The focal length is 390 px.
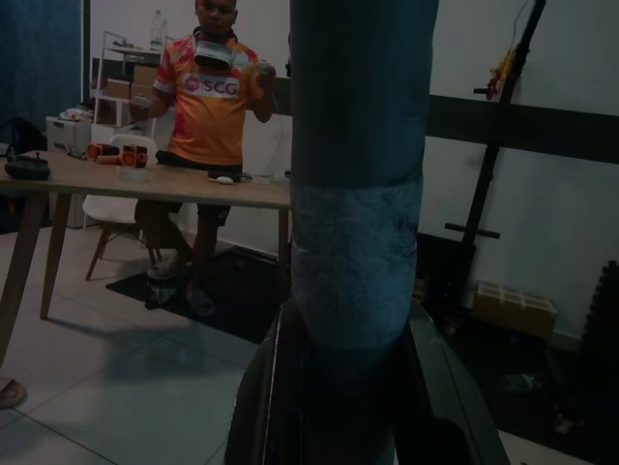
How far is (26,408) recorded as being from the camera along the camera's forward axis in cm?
111.2

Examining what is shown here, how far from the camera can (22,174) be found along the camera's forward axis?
37.93 inches

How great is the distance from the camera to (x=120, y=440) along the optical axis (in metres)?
1.052

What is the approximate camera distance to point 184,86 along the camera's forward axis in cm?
157.3

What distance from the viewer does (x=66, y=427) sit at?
106.9cm

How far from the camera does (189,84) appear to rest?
1.572 metres

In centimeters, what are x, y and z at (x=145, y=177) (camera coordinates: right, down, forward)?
(-50.9, -16.3, 118.6)

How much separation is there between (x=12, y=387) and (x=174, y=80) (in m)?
1.207

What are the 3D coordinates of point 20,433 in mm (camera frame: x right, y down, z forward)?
(-769, 529, 1033)

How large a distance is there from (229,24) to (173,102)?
1.340ft

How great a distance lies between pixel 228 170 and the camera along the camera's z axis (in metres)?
1.686

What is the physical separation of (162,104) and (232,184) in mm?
578

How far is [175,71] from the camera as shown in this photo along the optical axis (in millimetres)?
1574

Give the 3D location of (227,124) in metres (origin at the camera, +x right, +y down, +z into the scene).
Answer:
(-0.354, -0.444, 1.626)

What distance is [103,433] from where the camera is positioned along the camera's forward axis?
1.064 meters
